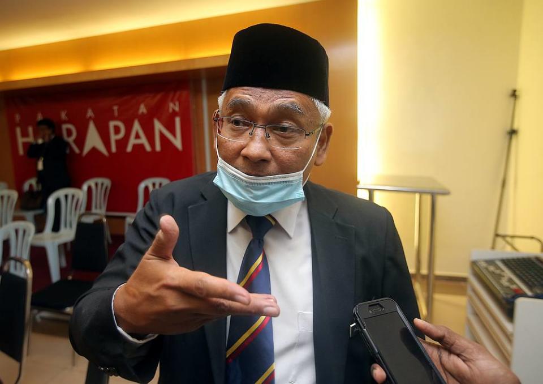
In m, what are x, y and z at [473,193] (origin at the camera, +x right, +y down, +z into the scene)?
(2.04, 0.02, 2.94)

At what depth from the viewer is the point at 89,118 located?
3.79 meters

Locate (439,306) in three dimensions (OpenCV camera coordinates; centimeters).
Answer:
(151, 103, 262)

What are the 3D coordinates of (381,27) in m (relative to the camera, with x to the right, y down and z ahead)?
(1.10, -1.65, 2.93)

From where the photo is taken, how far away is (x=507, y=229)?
289cm

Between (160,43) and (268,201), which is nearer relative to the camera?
(268,201)

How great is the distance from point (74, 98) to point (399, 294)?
14.6 ft

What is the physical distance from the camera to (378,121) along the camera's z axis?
10.0ft

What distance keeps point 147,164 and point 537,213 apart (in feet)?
12.8

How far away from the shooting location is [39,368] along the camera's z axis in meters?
1.99

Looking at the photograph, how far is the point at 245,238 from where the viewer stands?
0.81m

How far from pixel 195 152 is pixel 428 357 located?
332 cm

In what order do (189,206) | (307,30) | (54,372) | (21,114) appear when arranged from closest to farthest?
(189,206), (54,372), (307,30), (21,114)

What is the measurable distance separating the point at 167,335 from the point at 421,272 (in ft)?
10.2

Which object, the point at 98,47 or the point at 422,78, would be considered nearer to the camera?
the point at 422,78

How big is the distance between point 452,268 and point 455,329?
3.12 ft

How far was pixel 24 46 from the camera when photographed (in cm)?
414

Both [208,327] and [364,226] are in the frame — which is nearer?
[208,327]

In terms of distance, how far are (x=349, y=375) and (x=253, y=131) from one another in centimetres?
67

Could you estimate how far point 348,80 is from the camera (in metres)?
2.77

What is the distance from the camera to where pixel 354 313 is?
662 millimetres

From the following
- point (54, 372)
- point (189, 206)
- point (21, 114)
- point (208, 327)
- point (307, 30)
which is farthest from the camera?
point (21, 114)

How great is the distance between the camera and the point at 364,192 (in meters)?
3.13
